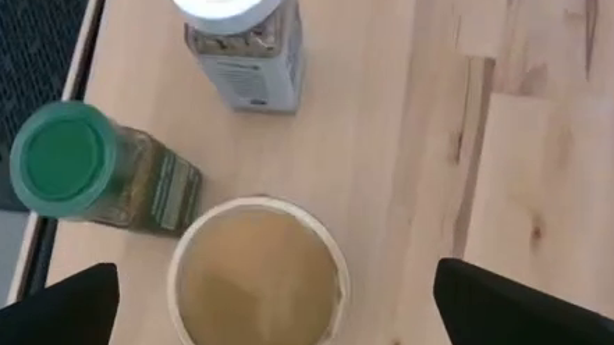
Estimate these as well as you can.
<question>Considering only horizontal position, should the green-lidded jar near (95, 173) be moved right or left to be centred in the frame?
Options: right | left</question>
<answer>right</answer>
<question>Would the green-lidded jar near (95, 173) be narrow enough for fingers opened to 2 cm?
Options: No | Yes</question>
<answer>No</answer>
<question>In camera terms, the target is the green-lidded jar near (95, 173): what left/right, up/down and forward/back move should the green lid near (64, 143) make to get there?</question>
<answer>Right by 1.3 cm, then down by 1.1 cm, then back by 0.3 cm</answer>
